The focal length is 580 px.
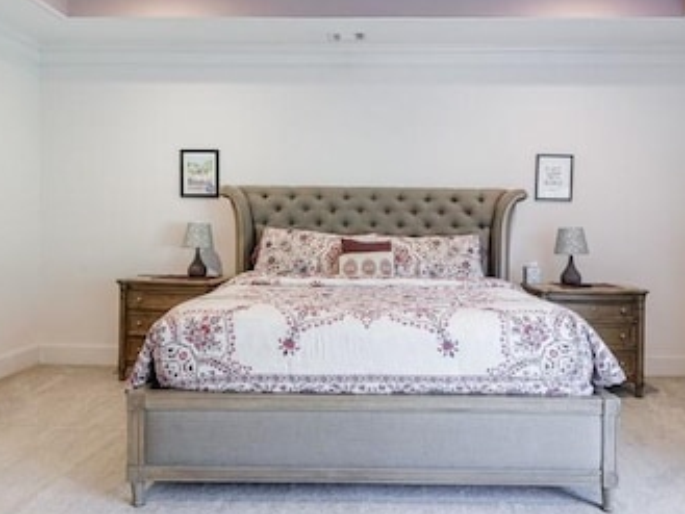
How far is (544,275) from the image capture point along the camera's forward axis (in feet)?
15.4

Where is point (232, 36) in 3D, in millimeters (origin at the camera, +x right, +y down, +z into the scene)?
(-863, -1751, 4514)

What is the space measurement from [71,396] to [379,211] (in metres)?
2.61

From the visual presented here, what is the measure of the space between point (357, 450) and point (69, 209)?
3642 mm

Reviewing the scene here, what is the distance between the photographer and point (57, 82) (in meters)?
4.92

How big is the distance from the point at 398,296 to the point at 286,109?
2.34 metres

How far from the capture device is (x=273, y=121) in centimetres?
481

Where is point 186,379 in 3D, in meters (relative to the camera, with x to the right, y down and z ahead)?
(-0.67, 0.52, 2.58)

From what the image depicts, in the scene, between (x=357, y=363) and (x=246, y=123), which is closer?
(x=357, y=363)

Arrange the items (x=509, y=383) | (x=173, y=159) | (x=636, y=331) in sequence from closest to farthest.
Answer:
(x=509, y=383), (x=636, y=331), (x=173, y=159)

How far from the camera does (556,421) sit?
2.46 metres

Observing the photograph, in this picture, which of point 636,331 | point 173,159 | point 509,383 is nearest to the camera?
point 509,383

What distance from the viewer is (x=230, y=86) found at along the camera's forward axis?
4.81 meters

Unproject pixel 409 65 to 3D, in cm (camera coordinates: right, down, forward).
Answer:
(56, -160, 469)

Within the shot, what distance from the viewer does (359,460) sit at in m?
2.53

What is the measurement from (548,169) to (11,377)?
14.9 ft

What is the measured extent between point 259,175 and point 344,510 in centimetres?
298

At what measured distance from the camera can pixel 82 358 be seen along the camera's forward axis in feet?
16.6

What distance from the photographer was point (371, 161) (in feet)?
15.7

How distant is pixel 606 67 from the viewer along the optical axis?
4.55m

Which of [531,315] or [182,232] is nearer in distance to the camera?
[531,315]

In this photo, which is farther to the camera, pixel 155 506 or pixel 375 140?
pixel 375 140

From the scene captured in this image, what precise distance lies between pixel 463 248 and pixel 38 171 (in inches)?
142
